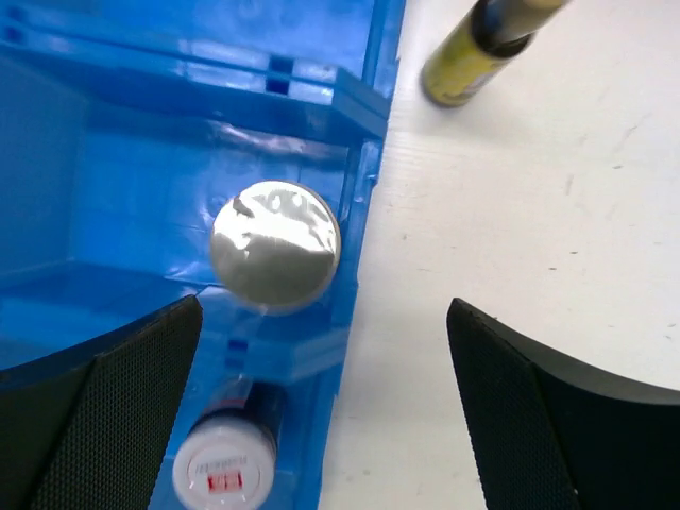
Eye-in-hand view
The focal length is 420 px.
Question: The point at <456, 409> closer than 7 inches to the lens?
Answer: No

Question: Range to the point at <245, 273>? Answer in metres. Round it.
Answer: 0.18 metres

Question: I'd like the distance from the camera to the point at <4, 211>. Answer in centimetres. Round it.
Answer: 25 centimetres

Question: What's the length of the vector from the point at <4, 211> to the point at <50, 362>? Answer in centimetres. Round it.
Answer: 22 centimetres

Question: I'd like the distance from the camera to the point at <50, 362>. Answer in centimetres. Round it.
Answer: 9 centimetres

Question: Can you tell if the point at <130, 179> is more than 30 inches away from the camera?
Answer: No

